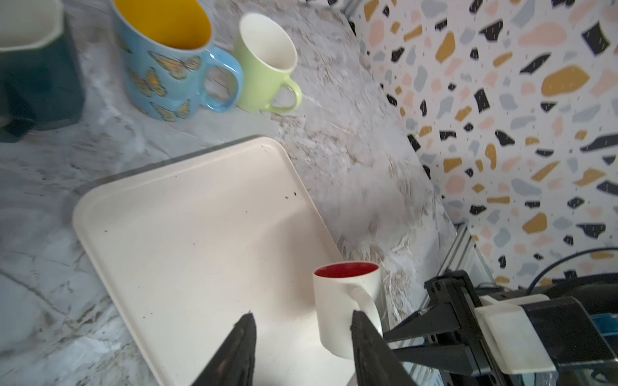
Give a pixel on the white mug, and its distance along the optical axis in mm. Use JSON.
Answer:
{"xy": [344, 307], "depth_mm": 222}

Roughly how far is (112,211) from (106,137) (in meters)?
0.085

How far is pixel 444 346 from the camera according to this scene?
185 millimetres

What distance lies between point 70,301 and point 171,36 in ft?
0.904

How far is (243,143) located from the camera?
0.329 meters

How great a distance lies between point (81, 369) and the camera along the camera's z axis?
194mm

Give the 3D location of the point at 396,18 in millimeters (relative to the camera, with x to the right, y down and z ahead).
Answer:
(259, -491, 619)

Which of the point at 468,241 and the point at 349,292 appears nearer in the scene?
the point at 349,292

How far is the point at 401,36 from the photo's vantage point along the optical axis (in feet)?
2.057

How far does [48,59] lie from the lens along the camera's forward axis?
16.0 cm

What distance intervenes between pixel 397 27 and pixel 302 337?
773 millimetres

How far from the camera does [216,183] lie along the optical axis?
0.300m

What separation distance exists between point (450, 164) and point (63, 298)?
840mm

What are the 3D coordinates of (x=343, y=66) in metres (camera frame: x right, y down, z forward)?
(0.101, -0.333, 0.567)

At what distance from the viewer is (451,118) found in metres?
0.625

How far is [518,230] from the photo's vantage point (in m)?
0.617

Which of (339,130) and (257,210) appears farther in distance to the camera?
(339,130)

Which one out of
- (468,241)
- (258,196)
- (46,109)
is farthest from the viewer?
(468,241)
